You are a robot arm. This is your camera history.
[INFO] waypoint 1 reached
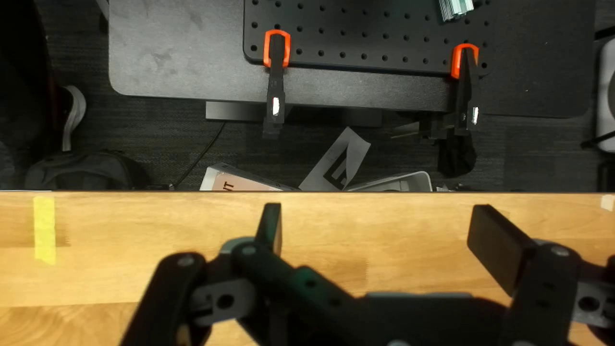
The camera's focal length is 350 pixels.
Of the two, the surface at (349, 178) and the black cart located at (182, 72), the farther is the surface at (349, 178).
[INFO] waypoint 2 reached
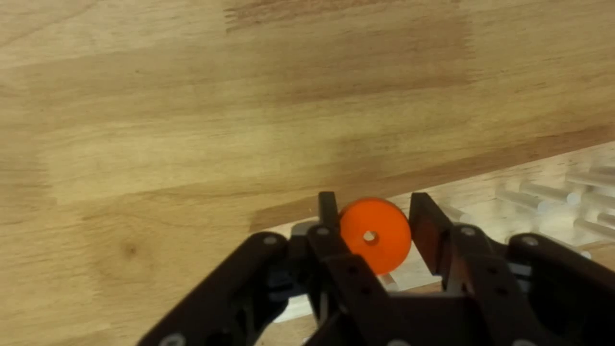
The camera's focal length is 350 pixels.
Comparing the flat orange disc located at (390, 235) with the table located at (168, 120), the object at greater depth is the table.
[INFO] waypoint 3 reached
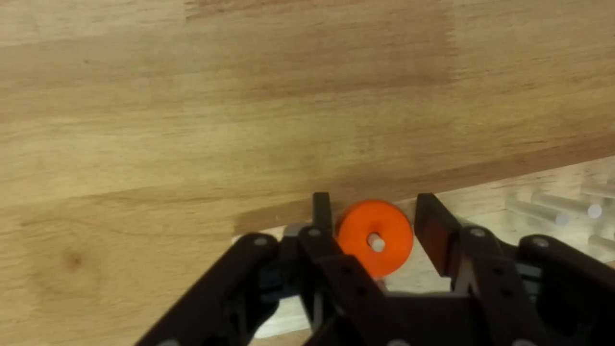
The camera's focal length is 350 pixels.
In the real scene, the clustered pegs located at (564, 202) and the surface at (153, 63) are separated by 0.22 meters, point to point.
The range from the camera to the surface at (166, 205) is 0.18 meters.
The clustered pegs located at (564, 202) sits 0.18 meters from the camera.
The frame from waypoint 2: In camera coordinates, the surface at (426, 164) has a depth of 0.20 meters.
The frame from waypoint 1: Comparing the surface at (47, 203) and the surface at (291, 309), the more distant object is the surface at (47, 203).
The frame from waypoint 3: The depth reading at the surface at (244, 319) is 0.11 meters.
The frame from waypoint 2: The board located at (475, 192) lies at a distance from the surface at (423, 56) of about 0.08 meters.
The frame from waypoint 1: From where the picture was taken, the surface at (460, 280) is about 0.53 meters away.
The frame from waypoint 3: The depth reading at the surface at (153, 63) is 0.18 meters.
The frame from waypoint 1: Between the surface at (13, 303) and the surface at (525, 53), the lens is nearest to the surface at (13, 303).
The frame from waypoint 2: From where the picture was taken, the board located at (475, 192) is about 0.21 meters away.
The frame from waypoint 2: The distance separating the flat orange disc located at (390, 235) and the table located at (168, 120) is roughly 0.13 meters.
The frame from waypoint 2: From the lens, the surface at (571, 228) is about 0.21 meters away.
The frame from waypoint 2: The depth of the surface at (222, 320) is 0.08 meters.
